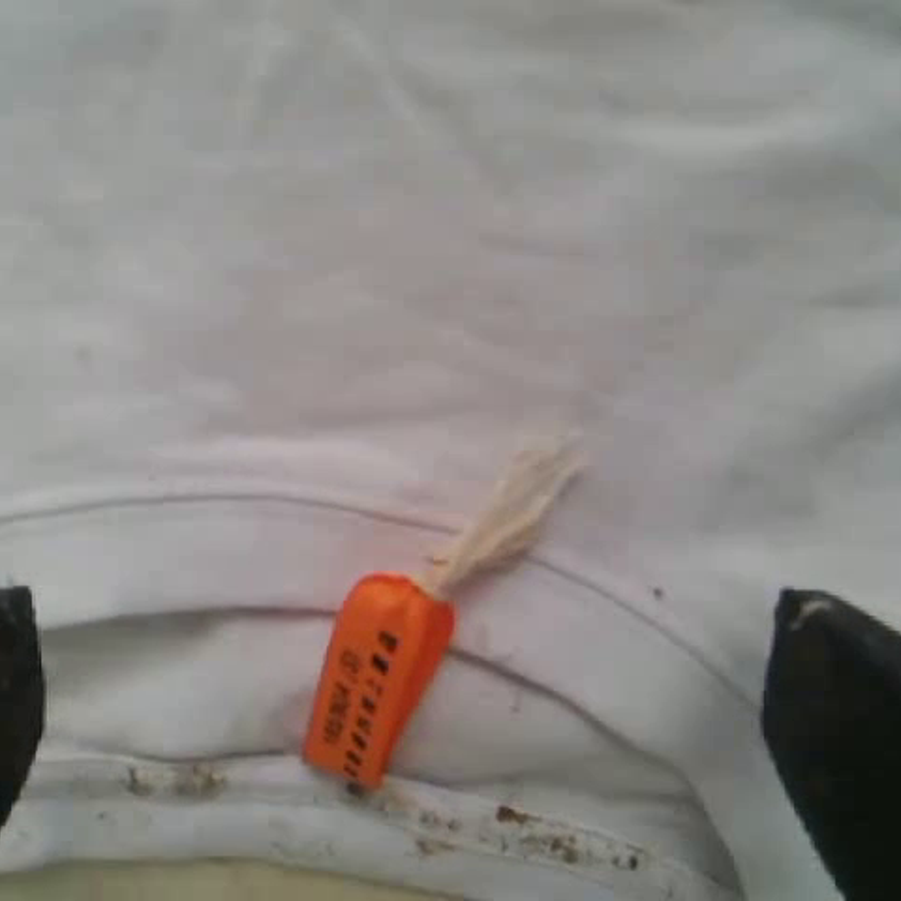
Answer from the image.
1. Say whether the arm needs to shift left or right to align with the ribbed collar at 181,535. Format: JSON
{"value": "left"}
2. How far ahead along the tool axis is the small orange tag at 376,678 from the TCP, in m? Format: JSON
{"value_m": 0.017}
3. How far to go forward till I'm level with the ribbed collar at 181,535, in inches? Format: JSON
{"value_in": 1.3}
